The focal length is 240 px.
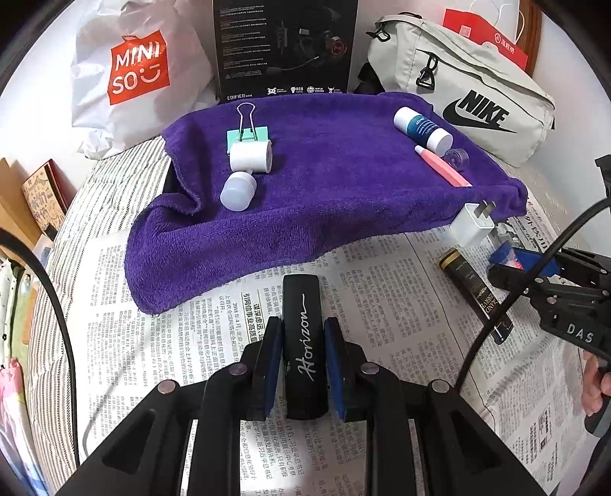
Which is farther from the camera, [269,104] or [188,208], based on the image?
[269,104]

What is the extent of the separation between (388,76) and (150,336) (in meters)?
0.467

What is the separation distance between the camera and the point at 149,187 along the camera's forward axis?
0.196m

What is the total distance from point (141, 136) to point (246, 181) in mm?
243

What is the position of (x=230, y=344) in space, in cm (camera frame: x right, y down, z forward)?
(-4.0, 4.4, 12.1)

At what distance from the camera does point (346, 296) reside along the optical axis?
13.9cm

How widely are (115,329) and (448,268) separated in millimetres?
234

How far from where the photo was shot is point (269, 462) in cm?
8.5

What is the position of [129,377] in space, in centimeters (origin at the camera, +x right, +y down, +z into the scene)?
(-10.5, 6.9, 10.2)

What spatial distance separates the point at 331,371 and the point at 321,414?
0.029m

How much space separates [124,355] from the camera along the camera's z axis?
0.358 ft

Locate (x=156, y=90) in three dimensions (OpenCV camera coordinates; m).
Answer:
(-0.181, -0.218, 0.187)

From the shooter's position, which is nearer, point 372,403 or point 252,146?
point 372,403

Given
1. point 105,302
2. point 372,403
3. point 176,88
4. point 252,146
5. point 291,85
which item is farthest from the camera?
point 291,85

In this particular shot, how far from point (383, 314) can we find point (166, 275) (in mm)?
130

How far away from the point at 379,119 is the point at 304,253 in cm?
24.9

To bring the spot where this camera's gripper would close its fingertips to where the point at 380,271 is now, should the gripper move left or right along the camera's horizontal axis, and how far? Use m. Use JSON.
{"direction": "right", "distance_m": 0.052}

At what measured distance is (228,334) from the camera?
124mm

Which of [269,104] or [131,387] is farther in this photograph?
[269,104]

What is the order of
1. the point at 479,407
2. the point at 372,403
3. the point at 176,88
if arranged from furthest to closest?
1. the point at 176,88
2. the point at 479,407
3. the point at 372,403

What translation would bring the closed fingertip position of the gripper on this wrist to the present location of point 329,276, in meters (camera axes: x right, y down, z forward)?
(0.017, -0.028, 0.015)

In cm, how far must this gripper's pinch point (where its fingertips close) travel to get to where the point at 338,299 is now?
2.7

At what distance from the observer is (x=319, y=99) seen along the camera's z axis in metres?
0.240

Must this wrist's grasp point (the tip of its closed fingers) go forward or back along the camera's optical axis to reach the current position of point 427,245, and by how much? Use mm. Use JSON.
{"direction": "forward", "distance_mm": 30}

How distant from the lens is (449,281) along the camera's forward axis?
0.144m

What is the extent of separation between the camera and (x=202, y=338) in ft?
0.398

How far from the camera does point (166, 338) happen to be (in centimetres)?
11.9
